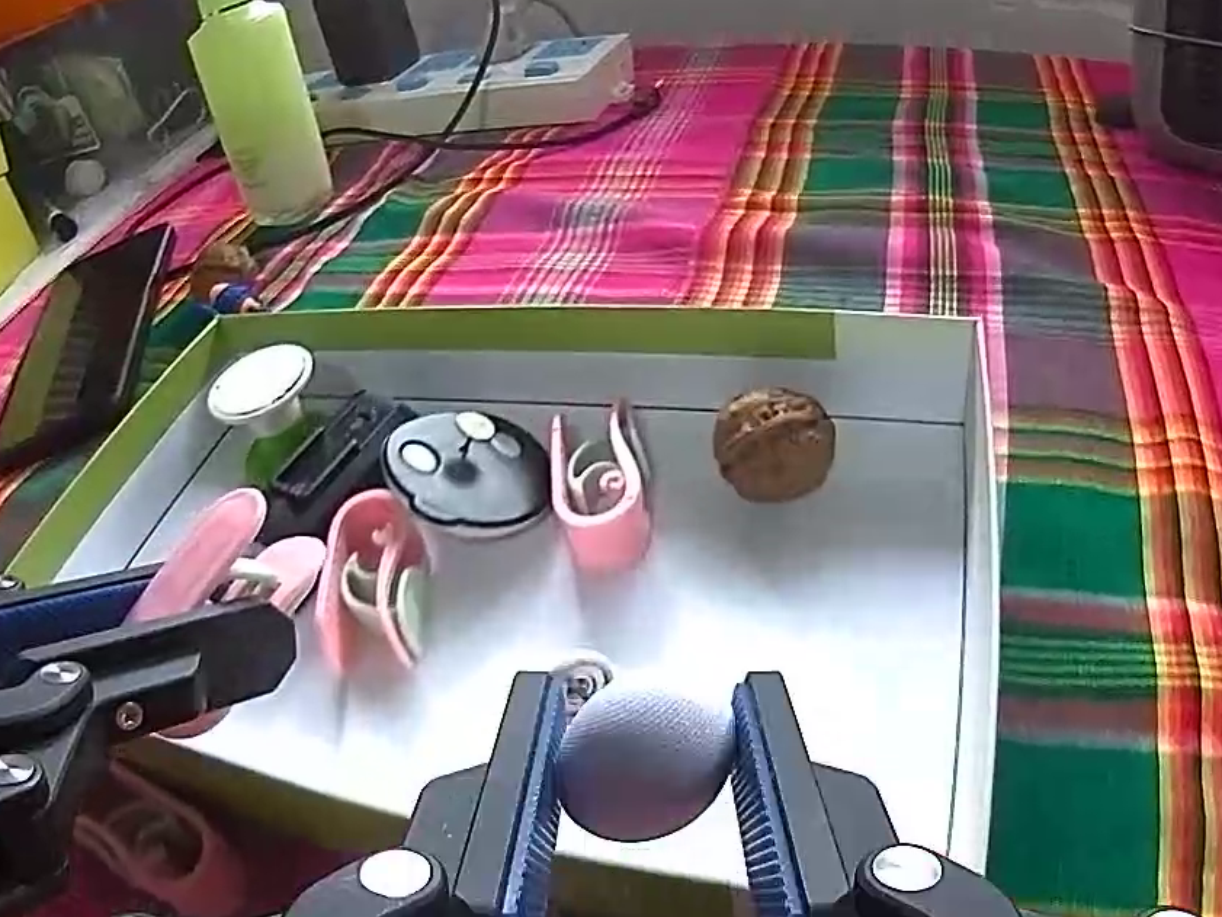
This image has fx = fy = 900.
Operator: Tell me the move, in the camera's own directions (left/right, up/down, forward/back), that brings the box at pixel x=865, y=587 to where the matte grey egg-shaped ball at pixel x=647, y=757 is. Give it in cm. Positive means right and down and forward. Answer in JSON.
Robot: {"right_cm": -5.1, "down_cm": 0.9, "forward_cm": -9.2}
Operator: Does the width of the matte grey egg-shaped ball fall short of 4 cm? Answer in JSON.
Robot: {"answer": true}
